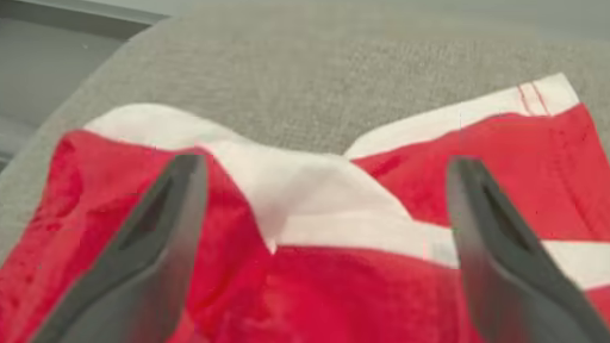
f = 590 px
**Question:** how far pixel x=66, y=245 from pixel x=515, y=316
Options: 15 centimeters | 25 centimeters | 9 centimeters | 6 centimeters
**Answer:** 9 centimeters

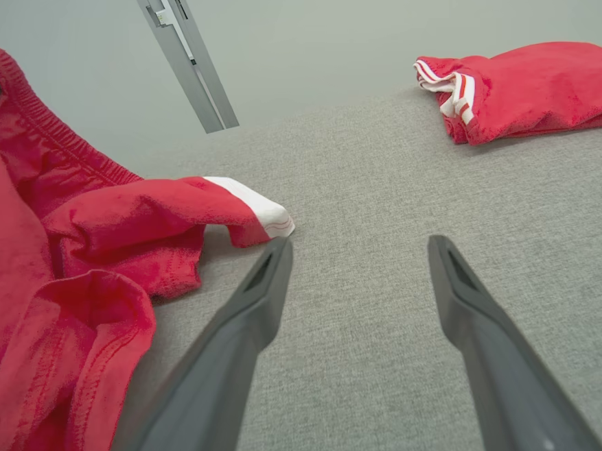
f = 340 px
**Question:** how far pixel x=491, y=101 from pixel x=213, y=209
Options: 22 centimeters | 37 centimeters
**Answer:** 22 centimeters

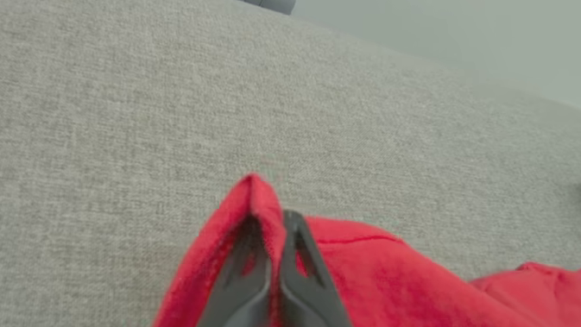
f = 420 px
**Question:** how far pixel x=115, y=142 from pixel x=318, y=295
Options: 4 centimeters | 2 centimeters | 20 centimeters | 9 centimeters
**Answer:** 9 centimeters

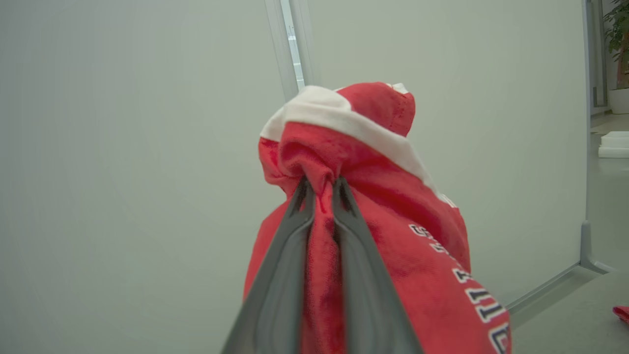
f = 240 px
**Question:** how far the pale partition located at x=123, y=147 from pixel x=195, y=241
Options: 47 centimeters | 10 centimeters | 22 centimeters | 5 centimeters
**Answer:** 22 centimeters

